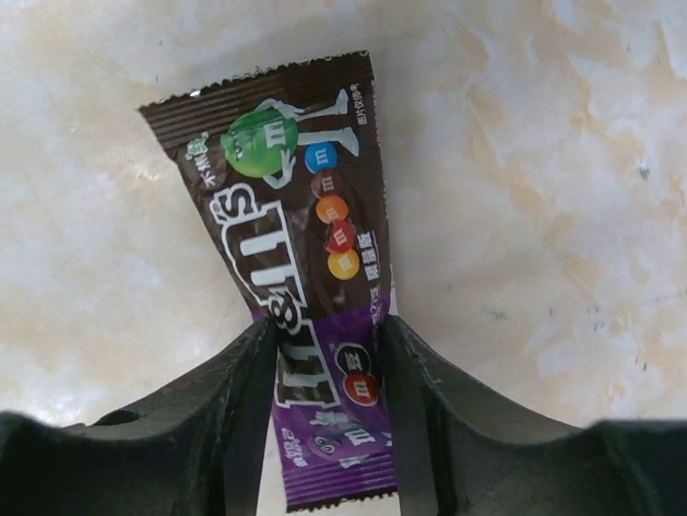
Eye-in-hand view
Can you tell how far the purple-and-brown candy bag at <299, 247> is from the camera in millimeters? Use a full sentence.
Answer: The distance between the camera and the purple-and-brown candy bag at <299, 247> comes out to 132 mm.
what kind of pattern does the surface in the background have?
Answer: marbled, cream with tan patches
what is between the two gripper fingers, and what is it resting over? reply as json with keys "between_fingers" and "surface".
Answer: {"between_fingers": "candy packet", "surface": "pale marbled surface"}
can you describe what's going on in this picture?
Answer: a black two-fingered gripper is positioned around a small m&m's packet, with one finger on each side of it. the packet is over a shiny, pale marbled surface, and nothing else of note is around it.
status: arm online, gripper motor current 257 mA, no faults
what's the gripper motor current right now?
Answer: 257 mA
